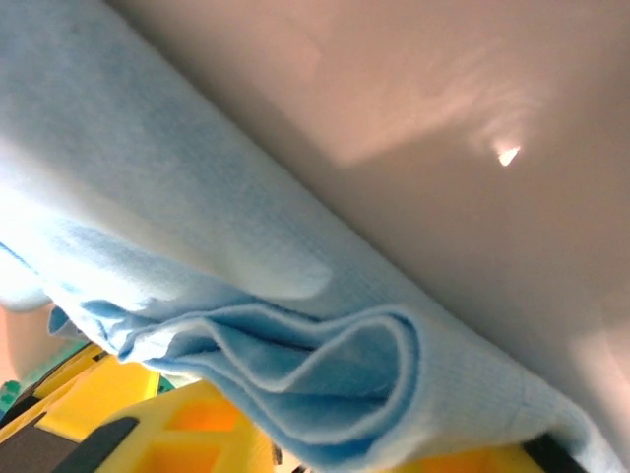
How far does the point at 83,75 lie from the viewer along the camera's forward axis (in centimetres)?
6.3

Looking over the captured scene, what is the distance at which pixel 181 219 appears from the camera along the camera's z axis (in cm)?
7.2

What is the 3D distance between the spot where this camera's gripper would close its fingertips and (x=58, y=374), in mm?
159

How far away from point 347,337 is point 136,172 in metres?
0.048

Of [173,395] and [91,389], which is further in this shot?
[91,389]

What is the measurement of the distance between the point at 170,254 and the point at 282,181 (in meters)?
0.031

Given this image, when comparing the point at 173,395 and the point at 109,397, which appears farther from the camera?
the point at 109,397

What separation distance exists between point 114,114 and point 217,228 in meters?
0.026

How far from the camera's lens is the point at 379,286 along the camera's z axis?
6.7 cm

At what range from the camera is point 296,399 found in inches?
2.69

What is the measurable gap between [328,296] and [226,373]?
26mm

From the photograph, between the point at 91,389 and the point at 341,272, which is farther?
the point at 91,389

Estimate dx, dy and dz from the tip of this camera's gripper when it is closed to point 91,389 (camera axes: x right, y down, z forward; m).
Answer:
(-0.089, 0.027, 0.058)

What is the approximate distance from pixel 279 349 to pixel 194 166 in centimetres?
3.7

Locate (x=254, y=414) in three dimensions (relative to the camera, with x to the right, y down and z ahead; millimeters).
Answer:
(-10, 30, 65)

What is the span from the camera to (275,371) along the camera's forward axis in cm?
7.0

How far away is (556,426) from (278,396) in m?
0.046

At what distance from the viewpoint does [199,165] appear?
0.066 meters

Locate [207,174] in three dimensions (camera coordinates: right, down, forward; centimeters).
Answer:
(-1.8, -1.1, 6.7)

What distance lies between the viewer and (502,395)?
58mm

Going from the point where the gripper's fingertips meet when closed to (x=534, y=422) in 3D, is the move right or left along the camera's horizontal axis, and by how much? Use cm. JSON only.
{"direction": "right", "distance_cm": 3.2}

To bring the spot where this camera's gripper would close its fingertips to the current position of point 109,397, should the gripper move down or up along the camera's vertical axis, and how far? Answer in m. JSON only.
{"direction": "down", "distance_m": 0.029}

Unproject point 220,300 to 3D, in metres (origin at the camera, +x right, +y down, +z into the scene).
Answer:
(-0.020, 0.014, 0.084)

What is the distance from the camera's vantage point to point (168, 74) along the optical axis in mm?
61

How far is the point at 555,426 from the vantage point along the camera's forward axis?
0.061m
